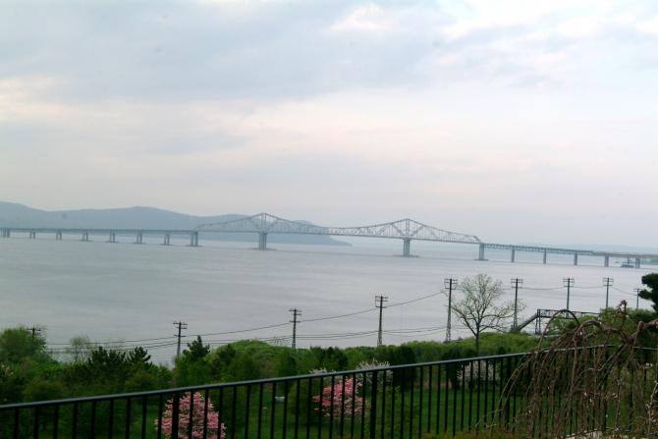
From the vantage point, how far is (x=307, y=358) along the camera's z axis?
1820 cm

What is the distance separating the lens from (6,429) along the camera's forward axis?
1077 cm

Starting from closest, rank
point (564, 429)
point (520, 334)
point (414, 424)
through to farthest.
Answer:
1. point (564, 429)
2. point (414, 424)
3. point (520, 334)

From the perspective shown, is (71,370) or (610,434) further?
(71,370)

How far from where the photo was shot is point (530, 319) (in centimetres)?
4122

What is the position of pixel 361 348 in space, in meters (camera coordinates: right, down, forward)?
(1.13, 4.43, 26.45)

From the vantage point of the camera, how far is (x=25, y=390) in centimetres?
1209

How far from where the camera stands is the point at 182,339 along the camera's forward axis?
51.2 meters

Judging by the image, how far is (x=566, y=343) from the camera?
16.3 feet

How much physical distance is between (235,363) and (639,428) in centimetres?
1221

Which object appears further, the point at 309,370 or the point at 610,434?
the point at 309,370

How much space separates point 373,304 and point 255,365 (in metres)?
60.7

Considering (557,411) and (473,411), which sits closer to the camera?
(557,411)

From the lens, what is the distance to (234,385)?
4.72 meters

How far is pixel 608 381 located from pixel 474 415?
6.61 m

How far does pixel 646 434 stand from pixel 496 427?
1061mm

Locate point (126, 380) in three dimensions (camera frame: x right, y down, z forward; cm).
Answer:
(-383, 304, 1452)

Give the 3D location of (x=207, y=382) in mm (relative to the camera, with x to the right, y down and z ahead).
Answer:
(-2266, 3045, 14344)

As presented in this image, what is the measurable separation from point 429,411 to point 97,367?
399 inches

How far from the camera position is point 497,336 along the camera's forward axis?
36.7 meters

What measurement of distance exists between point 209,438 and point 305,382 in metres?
2.25

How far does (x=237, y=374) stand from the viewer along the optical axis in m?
15.9

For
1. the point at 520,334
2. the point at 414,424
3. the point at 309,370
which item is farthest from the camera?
the point at 520,334
